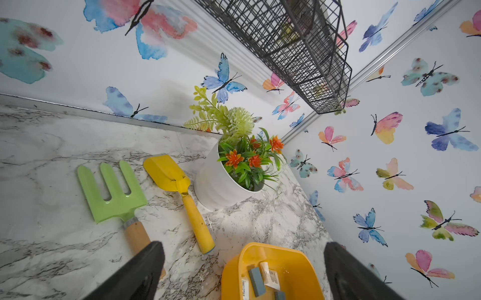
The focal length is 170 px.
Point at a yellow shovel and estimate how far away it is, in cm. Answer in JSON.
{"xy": [162, 169], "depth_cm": 32.1}
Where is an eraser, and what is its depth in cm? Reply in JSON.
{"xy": [254, 272], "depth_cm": 34.7}
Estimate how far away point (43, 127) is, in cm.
24.8
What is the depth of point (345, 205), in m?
0.774
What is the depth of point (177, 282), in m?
0.255
